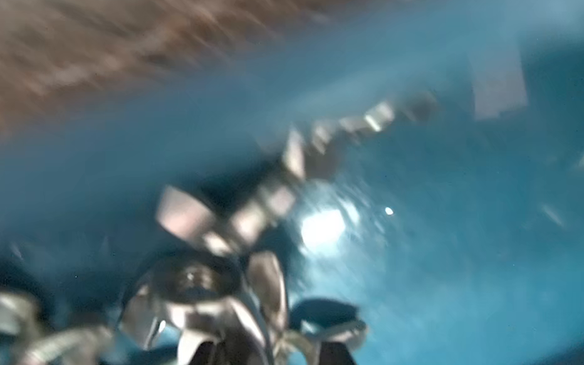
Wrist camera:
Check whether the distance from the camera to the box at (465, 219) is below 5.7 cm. no
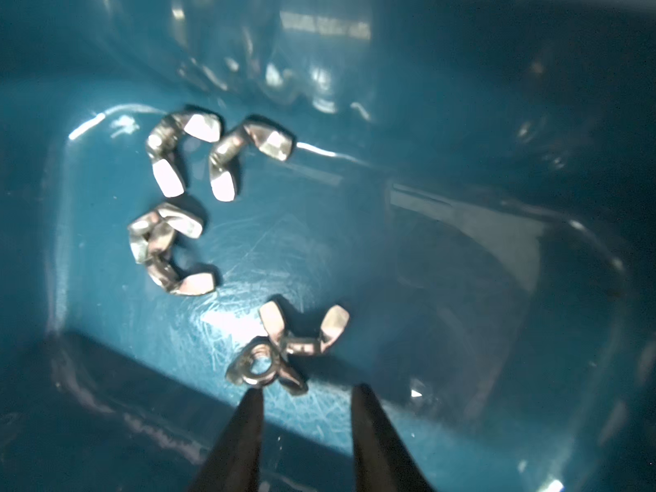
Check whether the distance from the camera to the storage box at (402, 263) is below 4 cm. no
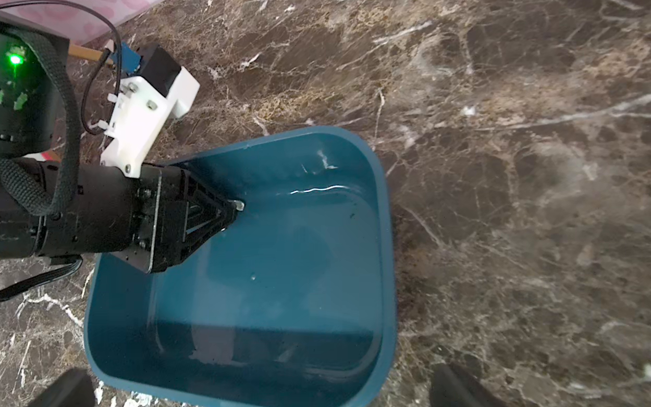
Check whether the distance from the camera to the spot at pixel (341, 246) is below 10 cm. no
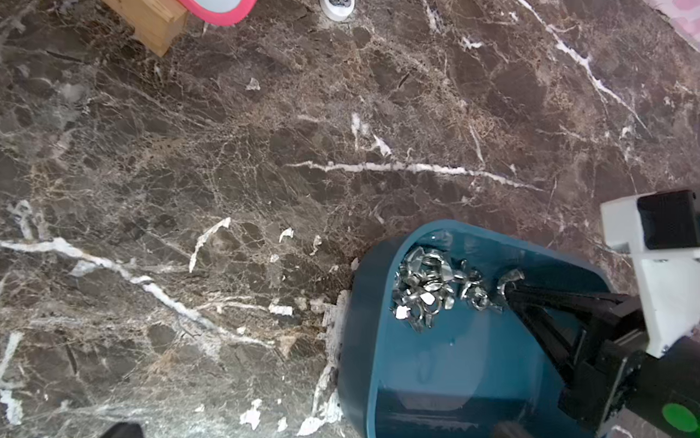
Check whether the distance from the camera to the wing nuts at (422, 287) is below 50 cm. yes
